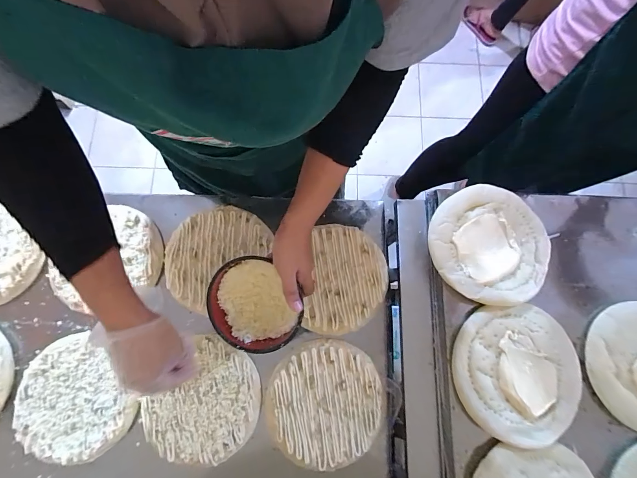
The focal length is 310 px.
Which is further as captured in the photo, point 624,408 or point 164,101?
point 624,408

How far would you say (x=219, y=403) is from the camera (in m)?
0.519

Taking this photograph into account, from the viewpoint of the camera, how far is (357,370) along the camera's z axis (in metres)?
0.529

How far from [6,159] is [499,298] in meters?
0.642

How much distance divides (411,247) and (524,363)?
250 mm

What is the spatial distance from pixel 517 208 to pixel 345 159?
33.7cm

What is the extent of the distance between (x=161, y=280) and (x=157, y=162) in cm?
100.8

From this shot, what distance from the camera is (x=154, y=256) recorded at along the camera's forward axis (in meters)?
0.579

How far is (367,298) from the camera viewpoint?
0.556 metres

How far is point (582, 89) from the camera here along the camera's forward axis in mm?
561

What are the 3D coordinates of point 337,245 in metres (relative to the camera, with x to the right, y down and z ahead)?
(0.036, 0.012, 0.581)

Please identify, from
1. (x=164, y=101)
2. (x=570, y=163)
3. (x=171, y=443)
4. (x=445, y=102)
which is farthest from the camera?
(x=445, y=102)

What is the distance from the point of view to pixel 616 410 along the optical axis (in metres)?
0.488

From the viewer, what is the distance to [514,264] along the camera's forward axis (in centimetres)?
51.1

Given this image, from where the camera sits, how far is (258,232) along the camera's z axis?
59.0 cm

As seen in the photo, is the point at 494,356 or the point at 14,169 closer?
the point at 14,169

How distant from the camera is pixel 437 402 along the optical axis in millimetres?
500

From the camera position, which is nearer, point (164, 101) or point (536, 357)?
point (164, 101)

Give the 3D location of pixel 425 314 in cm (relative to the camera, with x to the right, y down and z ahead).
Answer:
(18.6, 13.1, 53.9)

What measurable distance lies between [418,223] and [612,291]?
39.9 cm

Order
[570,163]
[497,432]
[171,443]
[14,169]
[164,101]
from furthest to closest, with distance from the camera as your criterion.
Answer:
[570,163] > [171,443] > [497,432] > [14,169] > [164,101]

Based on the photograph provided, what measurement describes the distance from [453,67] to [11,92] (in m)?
1.893

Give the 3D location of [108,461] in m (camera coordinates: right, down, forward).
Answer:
(-0.436, 0.462, 0.645)
